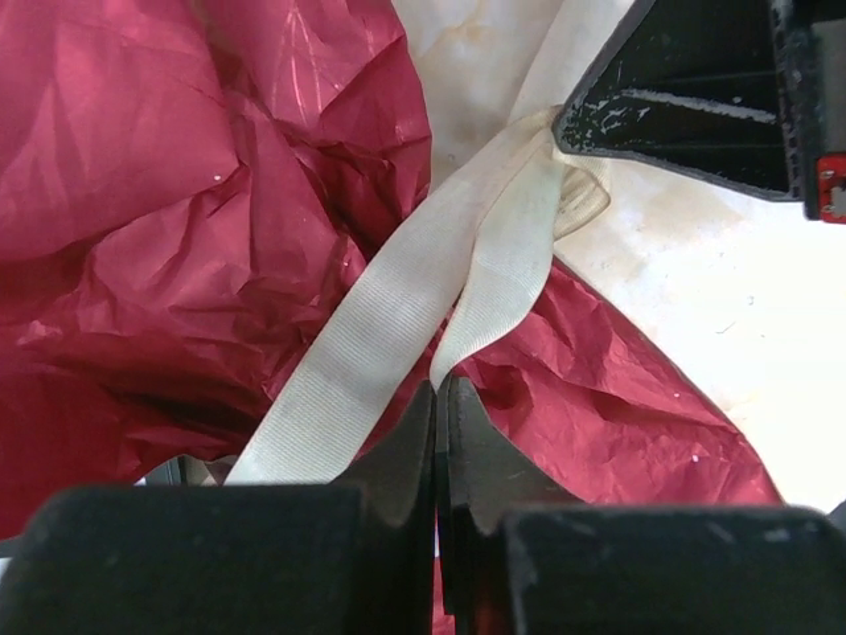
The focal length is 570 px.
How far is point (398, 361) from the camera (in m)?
0.153
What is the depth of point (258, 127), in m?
0.133
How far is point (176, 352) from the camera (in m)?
0.145
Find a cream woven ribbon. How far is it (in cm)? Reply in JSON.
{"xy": [471, 248], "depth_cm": 16.4}
